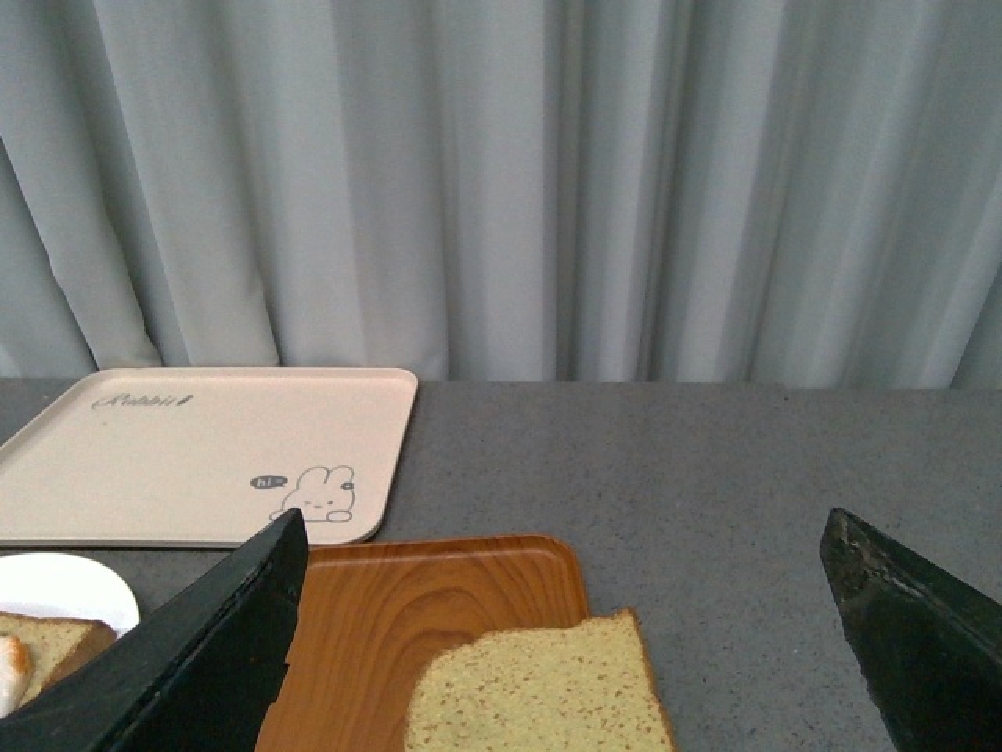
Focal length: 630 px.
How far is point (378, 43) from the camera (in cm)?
52.9
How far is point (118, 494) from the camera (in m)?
0.543
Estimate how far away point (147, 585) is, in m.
0.459
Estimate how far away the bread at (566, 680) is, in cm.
36.5
